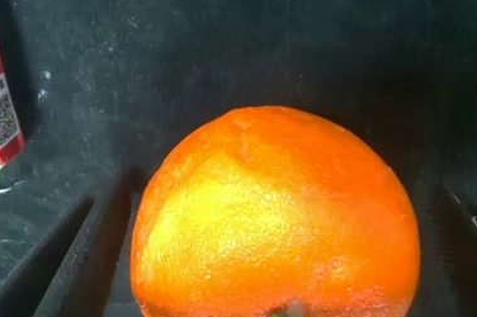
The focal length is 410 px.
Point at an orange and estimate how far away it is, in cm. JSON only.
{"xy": [274, 258], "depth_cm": 8.0}
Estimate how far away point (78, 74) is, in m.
0.11
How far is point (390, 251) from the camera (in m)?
0.09
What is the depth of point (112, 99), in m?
0.11
